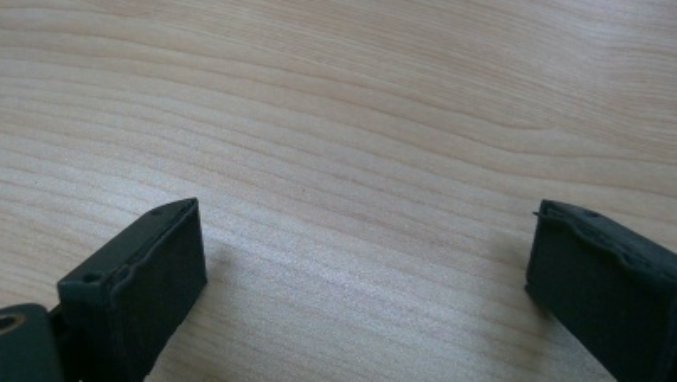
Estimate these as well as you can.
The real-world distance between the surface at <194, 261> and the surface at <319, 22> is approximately 11 cm.
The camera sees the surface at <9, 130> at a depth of 12 cm.
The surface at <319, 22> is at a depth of 14 cm.
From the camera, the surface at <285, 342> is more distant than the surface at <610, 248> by 3 cm.
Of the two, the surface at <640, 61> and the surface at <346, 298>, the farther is the surface at <640, 61>.
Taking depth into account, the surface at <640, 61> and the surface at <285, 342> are 16 cm apart.
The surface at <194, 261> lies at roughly 8 cm from the camera.
